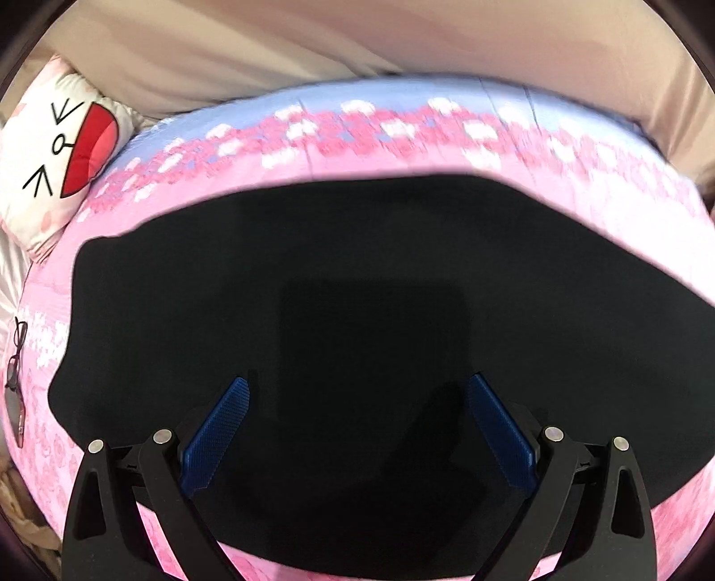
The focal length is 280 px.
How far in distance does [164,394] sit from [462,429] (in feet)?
0.507

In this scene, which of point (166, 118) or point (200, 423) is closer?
point (200, 423)

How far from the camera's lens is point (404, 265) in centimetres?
13.4

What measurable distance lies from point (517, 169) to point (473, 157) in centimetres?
4.3

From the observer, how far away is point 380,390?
11.5 cm

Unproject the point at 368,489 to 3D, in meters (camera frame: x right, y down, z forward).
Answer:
(0.005, 0.082, 0.100)

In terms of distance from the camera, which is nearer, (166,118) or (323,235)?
(323,235)

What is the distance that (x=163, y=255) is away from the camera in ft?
0.499

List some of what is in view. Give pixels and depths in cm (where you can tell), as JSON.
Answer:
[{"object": "black pants", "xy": [358, 277], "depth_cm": 13.4}, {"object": "cartoon pillow", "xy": [58, 157]}]

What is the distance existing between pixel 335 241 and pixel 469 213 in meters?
0.078

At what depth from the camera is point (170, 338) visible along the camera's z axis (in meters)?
0.129

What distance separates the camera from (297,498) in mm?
98

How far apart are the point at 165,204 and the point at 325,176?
0.180 meters

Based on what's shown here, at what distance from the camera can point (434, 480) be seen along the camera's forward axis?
10.0cm

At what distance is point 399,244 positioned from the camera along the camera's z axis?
13.9 centimetres

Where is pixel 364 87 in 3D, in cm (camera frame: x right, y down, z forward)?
(0.8, -28.2, 28.8)

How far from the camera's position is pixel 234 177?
22.8 cm
